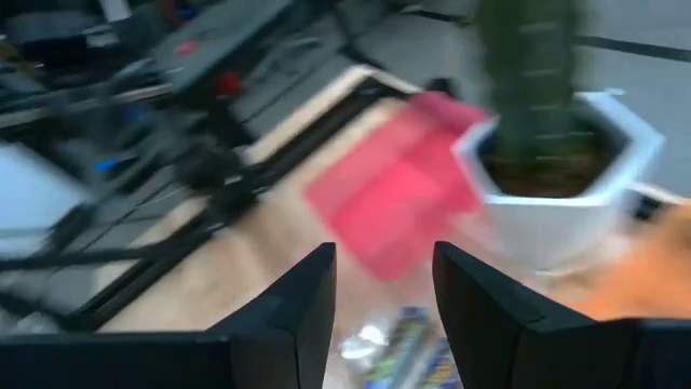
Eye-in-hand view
> Is the spot at pixel [301, 190] more in the foreground than the spot at pixel [53, 27]?
[a] Yes
[b] No
b
> Order the spot at pixel [299, 245] and the spot at pixel [646, 34] by distance to the camera: which is closest?
[a] the spot at pixel [299, 245]
[b] the spot at pixel [646, 34]
a
> What's the distance from my viewpoint to the spot at pixel [350, 138]?
[a] 42.7cm
[b] 67.5cm
b
> Work out how far the spot at pixel [433, 40] is from the camera's viewpoint.
[a] 244.4cm
[b] 370.2cm
[c] 560.9cm
[d] 161.3cm
a
> Find out if the spot at pixel [644, 348] is farther than 2cm from the camera
[a] Yes
[b] No
a
> Please estimate how far the spot at pixel [644, 348] lies from the spot at pixel [299, 245].
[a] 85.8cm
[b] 53.7cm
[c] 21.0cm
[d] 33.6cm
b
> how far away is the spot at pixel [646, 34] from the spot at pixel [301, 190]
[a] 192.9cm
[b] 281.1cm
a
